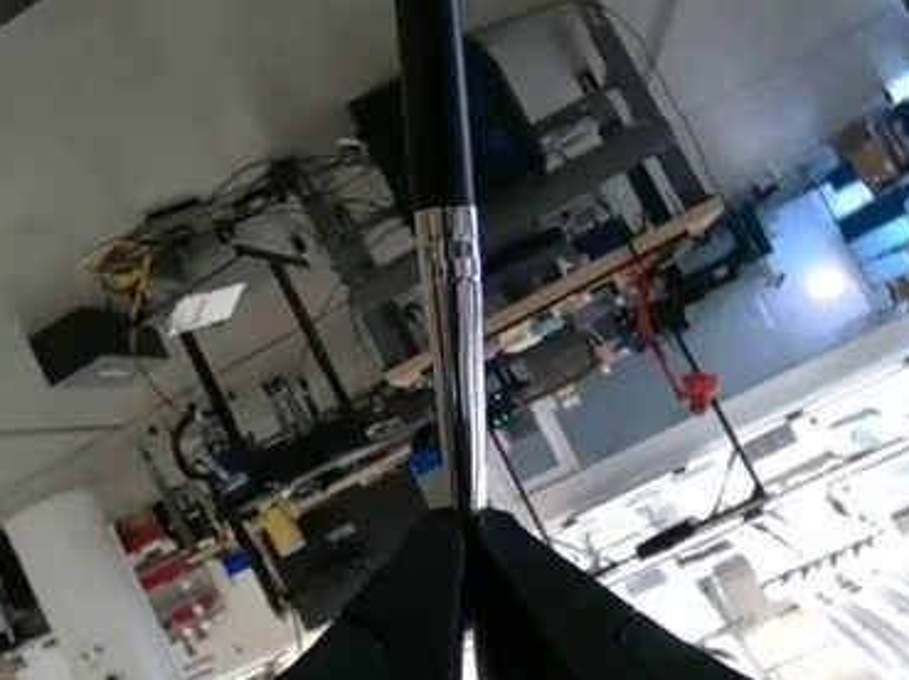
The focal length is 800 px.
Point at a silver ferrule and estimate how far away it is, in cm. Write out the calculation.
Location: (444, 225)
Opposite edges: (444, 207), (471, 514)
Apparent span = √((471 - 444)² + (514 - 207)²) = 308 px
True span ≈ 3.9 cm
Distance from the camera = focal length × true span / apparent span = 800 × 3.9 / 308 = 10.1 cm
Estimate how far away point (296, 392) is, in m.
4.689
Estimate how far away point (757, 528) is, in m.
4.557
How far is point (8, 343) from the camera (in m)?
3.023
